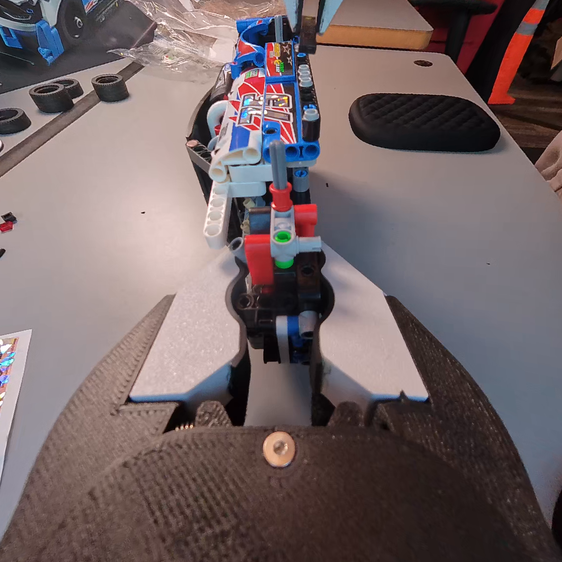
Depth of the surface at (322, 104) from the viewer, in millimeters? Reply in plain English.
391 mm from the camera.
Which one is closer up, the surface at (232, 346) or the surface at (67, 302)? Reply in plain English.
The surface at (232, 346) is nearer.
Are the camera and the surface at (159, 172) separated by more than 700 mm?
no
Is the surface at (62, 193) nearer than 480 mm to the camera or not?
yes
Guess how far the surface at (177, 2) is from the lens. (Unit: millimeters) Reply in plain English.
I'd estimate 453 mm.
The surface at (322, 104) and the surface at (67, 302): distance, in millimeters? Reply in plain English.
Around 410 mm, point to point.
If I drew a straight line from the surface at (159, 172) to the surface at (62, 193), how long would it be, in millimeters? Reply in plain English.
That's roughly 93 mm.
